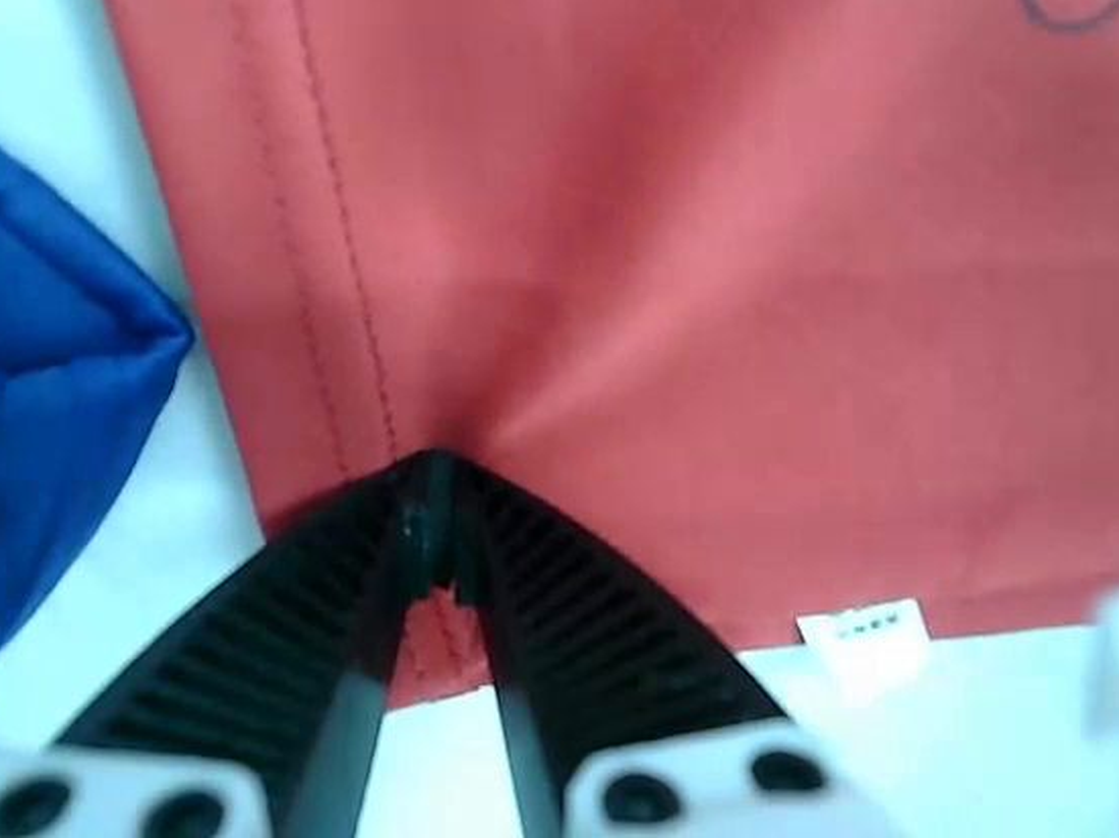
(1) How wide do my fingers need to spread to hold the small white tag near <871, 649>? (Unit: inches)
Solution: approx. 0.6 inches
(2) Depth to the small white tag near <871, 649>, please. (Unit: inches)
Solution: approx. 5.5 inches
